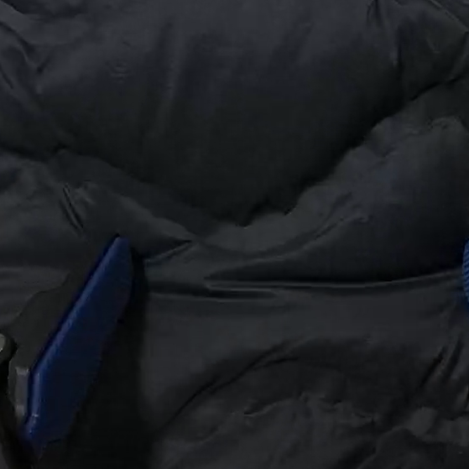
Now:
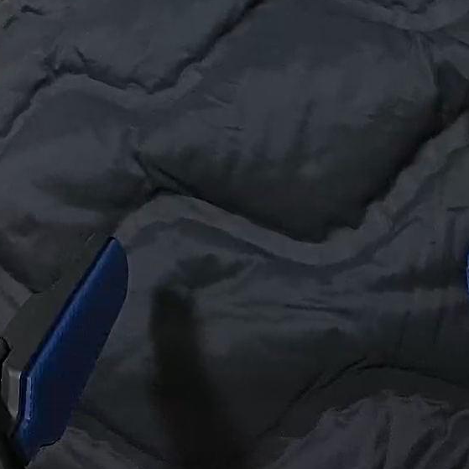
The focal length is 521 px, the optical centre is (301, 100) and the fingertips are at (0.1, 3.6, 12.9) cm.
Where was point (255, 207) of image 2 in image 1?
[171, 178]
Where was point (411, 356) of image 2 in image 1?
[340, 359]
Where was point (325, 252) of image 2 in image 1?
[250, 238]
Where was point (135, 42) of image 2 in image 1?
out of view
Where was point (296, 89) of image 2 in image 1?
[226, 32]
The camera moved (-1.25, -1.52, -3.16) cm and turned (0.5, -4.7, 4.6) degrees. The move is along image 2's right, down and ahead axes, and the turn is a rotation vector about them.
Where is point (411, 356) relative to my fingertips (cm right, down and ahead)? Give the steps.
Match in image 1: (340, 359)
Lens distortion: too large to triangulate
Estimated depth ~ 11.8 cm
Right of the camera ~ 2.8 cm
Down from the camera ~ 6.5 cm
Offset = (right, down, depth) - fingertips = (2.8, 6.5, 11.8) - (0.1, 3.6, 12.9) = (2.7, 2.9, -1.1) cm
Would closing now pinch that exact spot? no
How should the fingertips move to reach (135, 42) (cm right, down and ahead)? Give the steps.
Match in image 1: out of view, so can't triangulate
Estimated depth ~ 18.0 cm
Right of the camera ~ -6.0 cm
Down from the camera ~ -2.1 cm
Offset = (right, down, depth) - fingertips = (-6.0, -2.1, 18.0) - (0.1, 3.6, 12.9) = (-6.1, -5.7, 5.1) cm
Would closing now pinch that exact spot? no
